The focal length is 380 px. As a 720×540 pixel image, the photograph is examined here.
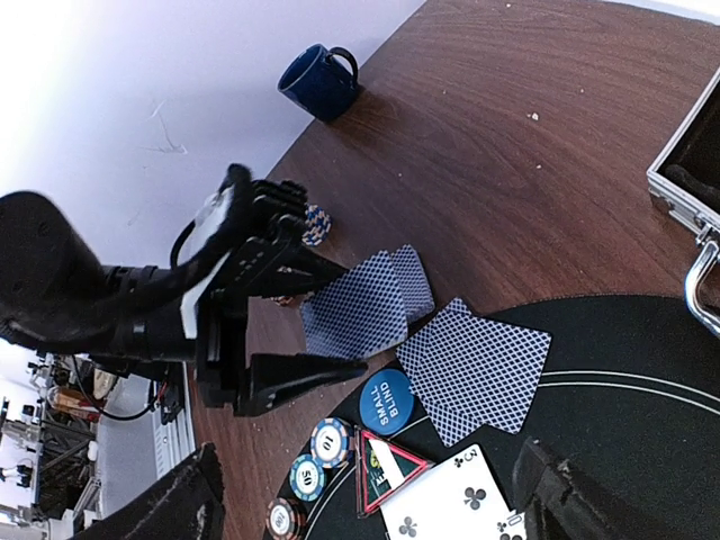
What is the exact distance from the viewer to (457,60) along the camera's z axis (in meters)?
0.39

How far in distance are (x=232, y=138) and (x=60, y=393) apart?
813 millimetres

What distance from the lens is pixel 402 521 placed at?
212 mm

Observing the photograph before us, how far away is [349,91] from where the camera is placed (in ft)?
1.62

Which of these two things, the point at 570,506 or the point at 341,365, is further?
the point at 341,365

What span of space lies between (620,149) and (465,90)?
18.6 centimetres

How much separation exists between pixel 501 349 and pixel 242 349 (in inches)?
6.01

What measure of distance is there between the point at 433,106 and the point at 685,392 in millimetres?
348

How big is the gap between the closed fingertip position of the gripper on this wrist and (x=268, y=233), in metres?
0.09

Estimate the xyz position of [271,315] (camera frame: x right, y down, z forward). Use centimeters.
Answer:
(-10.5, 5.5, 41.8)

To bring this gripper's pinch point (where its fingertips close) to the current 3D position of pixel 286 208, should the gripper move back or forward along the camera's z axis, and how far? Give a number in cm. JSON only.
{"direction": "forward", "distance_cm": 5.7}

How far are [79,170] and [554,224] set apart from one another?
697 mm

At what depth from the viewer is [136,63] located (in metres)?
0.46

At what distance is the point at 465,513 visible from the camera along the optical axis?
189 millimetres

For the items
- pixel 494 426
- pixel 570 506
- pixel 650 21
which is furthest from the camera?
pixel 650 21

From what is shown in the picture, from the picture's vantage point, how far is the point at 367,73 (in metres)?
0.52

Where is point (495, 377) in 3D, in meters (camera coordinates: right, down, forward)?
(0.080, 0.068, 0.219)

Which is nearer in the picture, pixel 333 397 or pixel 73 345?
pixel 73 345

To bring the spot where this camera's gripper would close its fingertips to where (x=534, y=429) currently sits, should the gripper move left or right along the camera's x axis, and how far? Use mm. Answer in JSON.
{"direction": "right", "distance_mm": 94}

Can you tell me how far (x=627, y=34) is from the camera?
0.24 meters

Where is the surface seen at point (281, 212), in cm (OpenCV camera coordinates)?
(-3.3, -2.2, 14.8)

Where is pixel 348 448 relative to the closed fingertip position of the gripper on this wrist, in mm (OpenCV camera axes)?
(-14, 79, 168)

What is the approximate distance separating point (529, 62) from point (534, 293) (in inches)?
9.24

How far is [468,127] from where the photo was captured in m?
0.33

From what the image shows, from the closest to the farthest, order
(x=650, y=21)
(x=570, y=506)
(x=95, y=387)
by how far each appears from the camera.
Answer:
(x=570, y=506), (x=650, y=21), (x=95, y=387)

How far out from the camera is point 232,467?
1.163 ft

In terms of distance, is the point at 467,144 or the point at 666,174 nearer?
the point at 666,174
